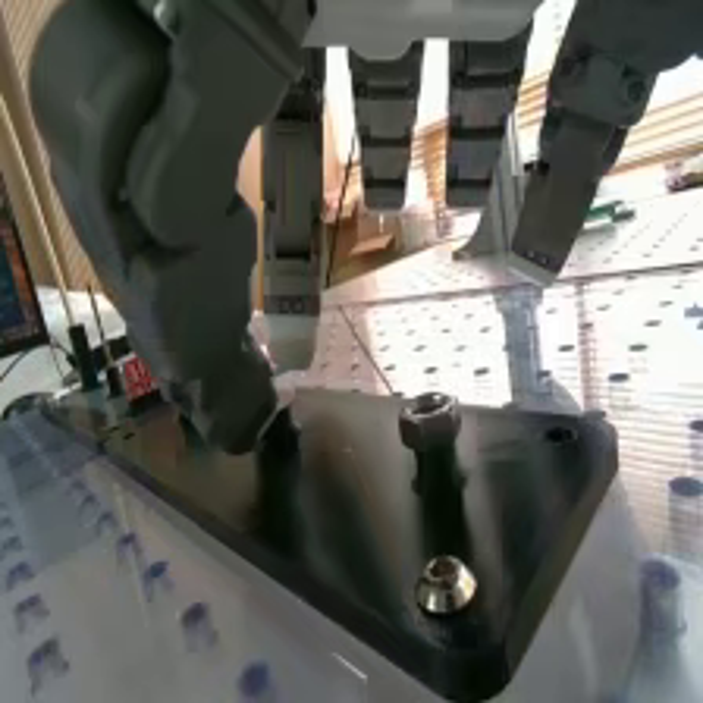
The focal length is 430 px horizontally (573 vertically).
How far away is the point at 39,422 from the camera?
1.019 feet

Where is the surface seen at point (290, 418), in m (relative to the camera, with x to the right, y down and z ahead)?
(-0.022, 0.017, 0.143)

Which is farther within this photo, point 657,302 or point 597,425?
point 657,302

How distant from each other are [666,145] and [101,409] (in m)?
2.67

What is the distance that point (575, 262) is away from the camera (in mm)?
319

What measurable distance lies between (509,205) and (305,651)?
18.43 inches

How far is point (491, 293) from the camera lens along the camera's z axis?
0.984ft

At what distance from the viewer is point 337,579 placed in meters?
0.08

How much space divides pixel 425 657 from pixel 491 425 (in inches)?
2.36

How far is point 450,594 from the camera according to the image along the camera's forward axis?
0.218 feet

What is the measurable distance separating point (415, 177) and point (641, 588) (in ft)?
10.64

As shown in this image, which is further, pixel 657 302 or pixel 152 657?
pixel 657 302

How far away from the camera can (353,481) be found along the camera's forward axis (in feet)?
0.35

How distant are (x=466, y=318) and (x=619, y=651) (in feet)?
0.66

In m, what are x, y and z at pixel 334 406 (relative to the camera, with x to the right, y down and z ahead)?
(-0.008, 0.016, 0.157)

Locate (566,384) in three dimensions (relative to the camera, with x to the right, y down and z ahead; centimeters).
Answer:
(6.9, 0.9, 14.0)

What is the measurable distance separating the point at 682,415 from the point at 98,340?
3.752 ft

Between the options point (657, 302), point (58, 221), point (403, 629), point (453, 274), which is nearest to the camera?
point (403, 629)

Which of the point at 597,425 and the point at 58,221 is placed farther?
the point at 58,221

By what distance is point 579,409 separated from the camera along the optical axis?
4.86 inches

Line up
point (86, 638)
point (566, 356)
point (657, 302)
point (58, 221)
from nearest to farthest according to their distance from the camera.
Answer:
point (86, 638) < point (566, 356) < point (657, 302) < point (58, 221)

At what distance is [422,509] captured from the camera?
9.0cm

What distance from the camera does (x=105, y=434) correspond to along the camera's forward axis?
0.673 feet
